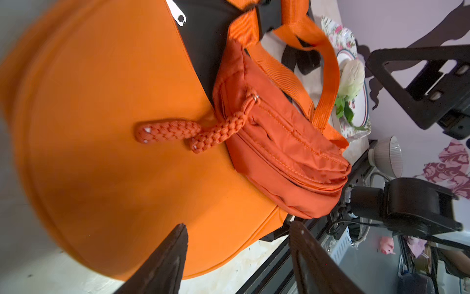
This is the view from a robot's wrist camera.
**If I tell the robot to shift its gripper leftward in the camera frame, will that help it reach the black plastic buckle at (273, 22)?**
No

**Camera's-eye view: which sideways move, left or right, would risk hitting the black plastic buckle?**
Right

